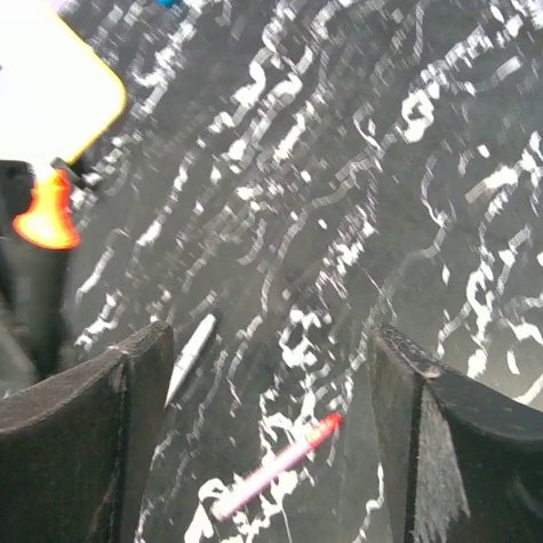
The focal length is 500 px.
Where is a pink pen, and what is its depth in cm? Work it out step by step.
Location: (250, 486)
Edges: (212, 516), (340, 418)
Apparent size = sqrt((340 - 212)**2 + (516 - 418)**2) = 161 px
Physical size ~ 11.1 cm
Distance = focal length * physical size / apparent size = 500 * 11.1 / 161 = 34.5 cm
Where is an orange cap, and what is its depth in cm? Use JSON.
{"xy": [45, 228], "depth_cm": 18.7}
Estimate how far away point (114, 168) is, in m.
0.510
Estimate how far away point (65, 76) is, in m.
0.479
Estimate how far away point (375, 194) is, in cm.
37.1
